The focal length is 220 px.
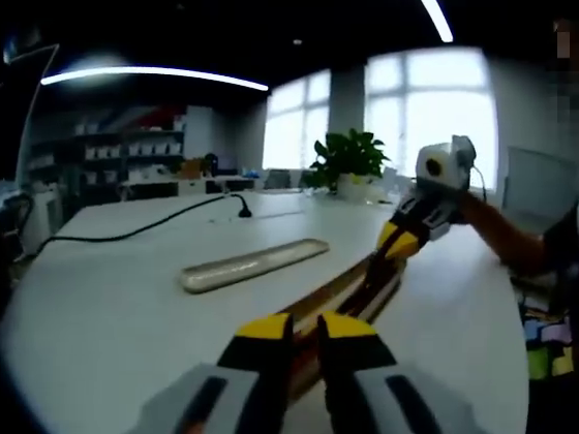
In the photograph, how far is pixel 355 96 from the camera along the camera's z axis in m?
2.670

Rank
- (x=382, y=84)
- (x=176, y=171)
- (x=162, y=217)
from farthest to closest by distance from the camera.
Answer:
(x=176, y=171) > (x=382, y=84) > (x=162, y=217)

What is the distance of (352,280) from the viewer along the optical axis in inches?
9.06

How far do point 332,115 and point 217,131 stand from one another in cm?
304.6

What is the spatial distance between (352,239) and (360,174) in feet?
2.372

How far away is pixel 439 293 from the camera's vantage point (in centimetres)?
20.0

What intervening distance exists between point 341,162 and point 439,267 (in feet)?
2.810

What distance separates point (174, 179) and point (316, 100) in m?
2.541

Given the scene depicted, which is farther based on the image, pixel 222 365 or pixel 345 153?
pixel 345 153

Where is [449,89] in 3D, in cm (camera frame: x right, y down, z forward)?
(181.1, -150.7, 166.1)

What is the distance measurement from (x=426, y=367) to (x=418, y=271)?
186mm

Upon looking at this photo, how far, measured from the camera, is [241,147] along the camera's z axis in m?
5.055

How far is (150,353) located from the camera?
0.111 metres

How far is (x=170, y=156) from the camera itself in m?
4.109

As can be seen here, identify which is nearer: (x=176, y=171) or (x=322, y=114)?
(x=176, y=171)

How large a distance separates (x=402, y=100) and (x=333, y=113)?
44.27 inches

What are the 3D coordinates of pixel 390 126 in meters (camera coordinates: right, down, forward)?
(1.266, -1.166, 2.374)

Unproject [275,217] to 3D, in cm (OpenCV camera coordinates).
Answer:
(-3.8, 0.1, 58.4)

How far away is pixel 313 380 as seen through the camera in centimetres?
10.8

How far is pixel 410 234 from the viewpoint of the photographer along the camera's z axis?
0.741 ft

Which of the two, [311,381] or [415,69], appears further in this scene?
[415,69]

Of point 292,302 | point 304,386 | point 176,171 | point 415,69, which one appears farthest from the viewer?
point 176,171

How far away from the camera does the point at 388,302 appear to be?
198 mm
